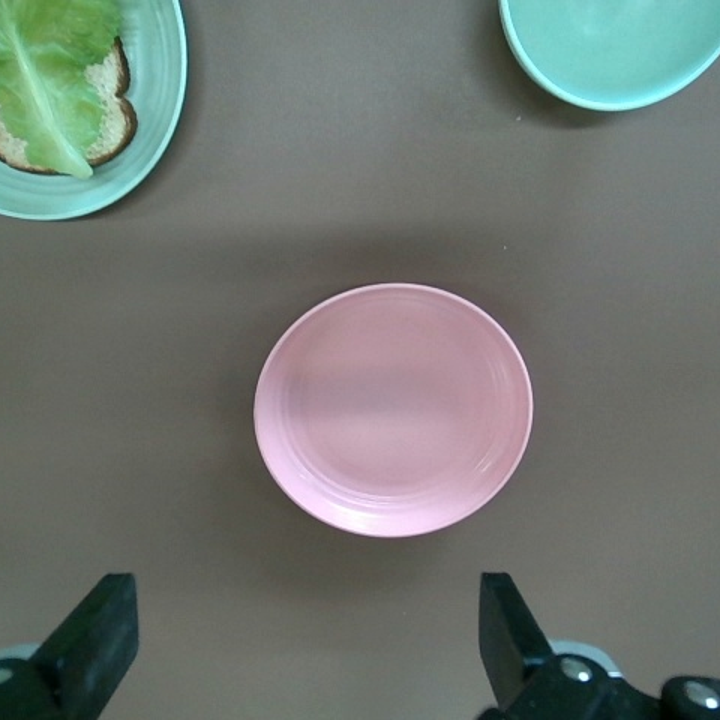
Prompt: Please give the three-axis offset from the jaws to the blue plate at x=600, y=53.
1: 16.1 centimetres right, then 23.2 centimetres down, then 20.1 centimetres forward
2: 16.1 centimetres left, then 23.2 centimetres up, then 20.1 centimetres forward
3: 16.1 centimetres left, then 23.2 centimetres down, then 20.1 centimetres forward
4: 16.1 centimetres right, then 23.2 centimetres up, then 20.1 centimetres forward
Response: 4: 16.1 centimetres right, then 23.2 centimetres up, then 20.1 centimetres forward

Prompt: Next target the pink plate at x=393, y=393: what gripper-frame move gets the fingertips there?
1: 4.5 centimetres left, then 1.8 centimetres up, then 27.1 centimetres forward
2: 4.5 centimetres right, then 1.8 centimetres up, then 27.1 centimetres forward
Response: 2: 4.5 centimetres right, then 1.8 centimetres up, then 27.1 centimetres forward

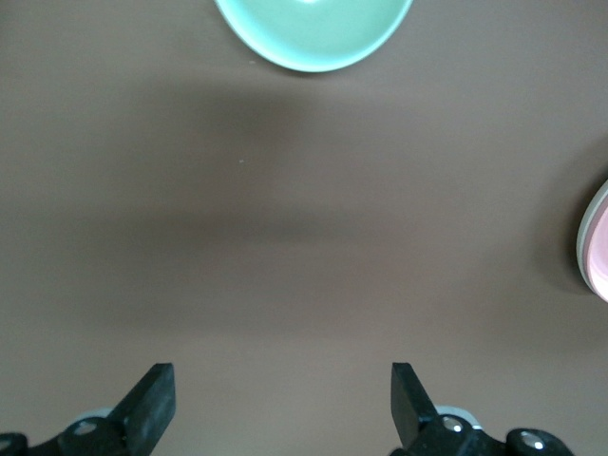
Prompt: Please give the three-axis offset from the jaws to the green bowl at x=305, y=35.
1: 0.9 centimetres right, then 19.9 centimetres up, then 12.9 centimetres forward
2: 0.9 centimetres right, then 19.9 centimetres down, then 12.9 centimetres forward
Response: 1: 0.9 centimetres right, then 19.9 centimetres up, then 12.9 centimetres forward

